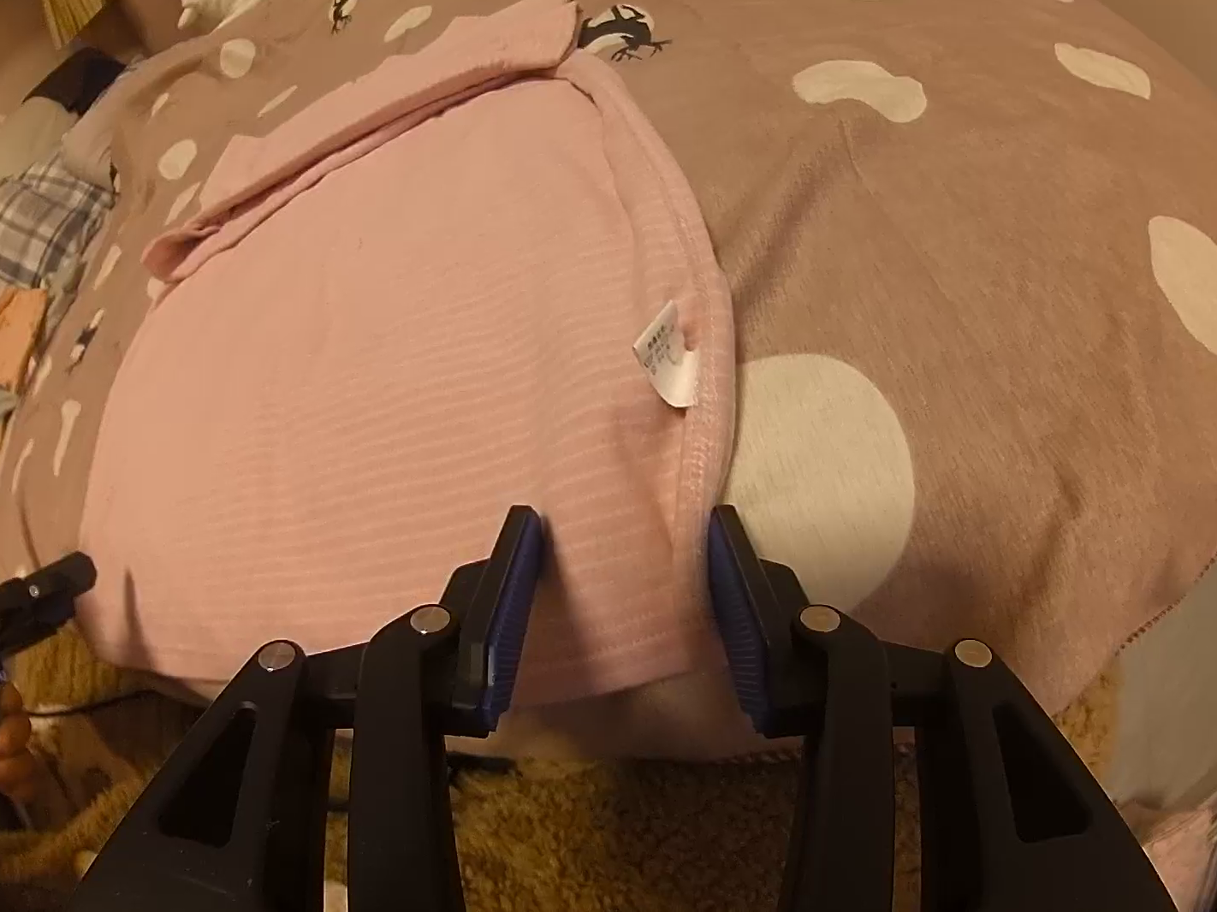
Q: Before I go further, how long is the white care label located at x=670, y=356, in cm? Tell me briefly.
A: The maximum extent of the white care label located at x=670, y=356 is roughly 2.3 centimeters.
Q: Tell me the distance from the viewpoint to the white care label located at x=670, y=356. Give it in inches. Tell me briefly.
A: Looking through the camera, the white care label located at x=670, y=356 is about 5.1 inches away.
